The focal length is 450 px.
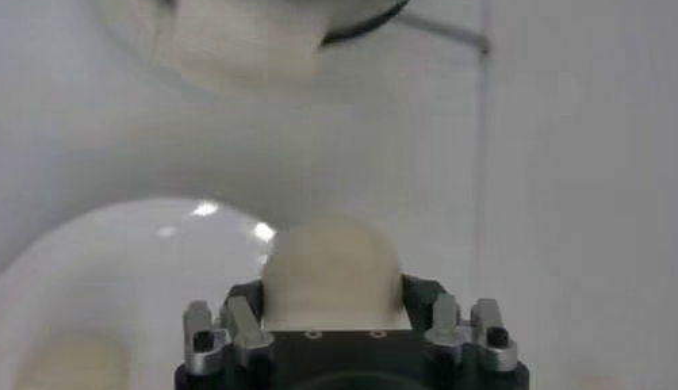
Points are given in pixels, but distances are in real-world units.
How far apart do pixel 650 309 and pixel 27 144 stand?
700 millimetres

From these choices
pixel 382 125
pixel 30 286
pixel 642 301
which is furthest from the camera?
pixel 642 301

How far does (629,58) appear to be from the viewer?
58.5 centimetres

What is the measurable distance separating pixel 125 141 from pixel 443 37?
1.200ft

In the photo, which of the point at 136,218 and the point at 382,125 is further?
the point at 382,125

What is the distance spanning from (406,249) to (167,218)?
0.822ft

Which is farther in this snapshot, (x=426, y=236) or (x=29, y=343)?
(x=426, y=236)

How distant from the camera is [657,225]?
593mm

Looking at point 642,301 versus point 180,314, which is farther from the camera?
point 642,301

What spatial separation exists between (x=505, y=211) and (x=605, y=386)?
0.229 meters

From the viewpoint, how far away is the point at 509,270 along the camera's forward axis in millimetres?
510

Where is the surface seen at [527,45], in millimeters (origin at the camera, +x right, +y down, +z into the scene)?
(225, -180, 542)

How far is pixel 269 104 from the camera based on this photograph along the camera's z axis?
42.7cm

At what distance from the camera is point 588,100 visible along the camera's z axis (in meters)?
0.546

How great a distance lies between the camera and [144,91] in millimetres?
380

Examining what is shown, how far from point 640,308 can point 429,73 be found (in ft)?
1.273

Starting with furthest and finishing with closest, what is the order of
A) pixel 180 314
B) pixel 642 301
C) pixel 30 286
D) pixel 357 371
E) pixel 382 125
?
1. pixel 642 301
2. pixel 382 125
3. pixel 180 314
4. pixel 30 286
5. pixel 357 371

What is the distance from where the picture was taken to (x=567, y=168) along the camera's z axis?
0.522 meters

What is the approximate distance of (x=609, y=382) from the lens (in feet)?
1.736

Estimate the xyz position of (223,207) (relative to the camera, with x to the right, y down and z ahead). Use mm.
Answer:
(-101, 11, 385)

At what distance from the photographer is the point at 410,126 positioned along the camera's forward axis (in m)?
0.496

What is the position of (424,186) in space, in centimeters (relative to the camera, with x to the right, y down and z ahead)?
(9.4, -1.0, 50.1)

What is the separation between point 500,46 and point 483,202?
19.3 cm
